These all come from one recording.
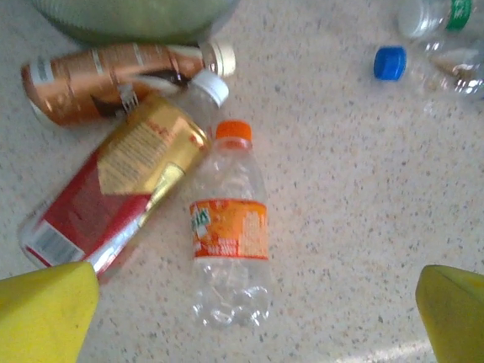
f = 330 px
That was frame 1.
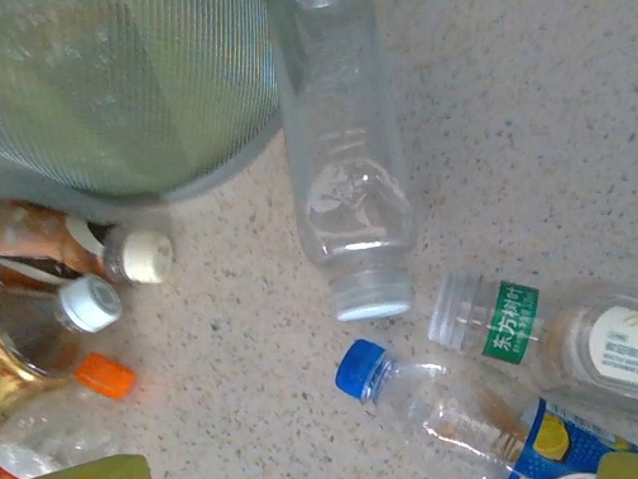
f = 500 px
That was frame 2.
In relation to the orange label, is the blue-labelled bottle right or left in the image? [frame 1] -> Right.
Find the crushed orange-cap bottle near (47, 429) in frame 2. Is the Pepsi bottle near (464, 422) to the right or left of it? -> Right.
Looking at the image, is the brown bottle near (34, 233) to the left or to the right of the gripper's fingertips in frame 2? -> Left.
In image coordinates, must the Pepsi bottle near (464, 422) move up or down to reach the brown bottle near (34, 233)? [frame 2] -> Up.
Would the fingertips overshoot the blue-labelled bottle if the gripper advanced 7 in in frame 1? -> No.
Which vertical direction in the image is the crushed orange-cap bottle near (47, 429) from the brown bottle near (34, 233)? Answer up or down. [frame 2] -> Down.
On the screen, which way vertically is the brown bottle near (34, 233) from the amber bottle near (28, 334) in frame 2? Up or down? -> Up.
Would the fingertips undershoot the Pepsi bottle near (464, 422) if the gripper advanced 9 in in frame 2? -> No.
